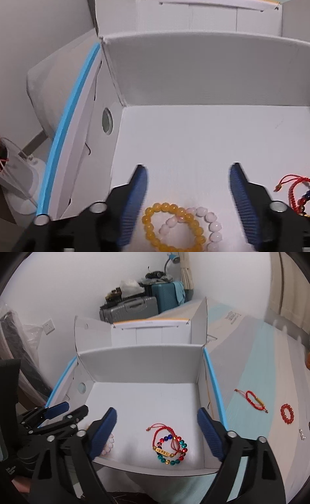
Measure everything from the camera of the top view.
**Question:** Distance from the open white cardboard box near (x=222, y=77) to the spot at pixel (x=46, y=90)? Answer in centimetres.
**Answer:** 35.8

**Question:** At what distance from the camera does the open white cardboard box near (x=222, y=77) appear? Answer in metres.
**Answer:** 0.252

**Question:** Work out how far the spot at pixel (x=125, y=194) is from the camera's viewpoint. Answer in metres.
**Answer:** 0.092

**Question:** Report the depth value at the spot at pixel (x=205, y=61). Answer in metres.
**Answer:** 0.236

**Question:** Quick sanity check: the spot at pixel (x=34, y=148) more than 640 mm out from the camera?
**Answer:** yes

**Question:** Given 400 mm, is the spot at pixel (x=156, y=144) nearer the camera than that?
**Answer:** yes

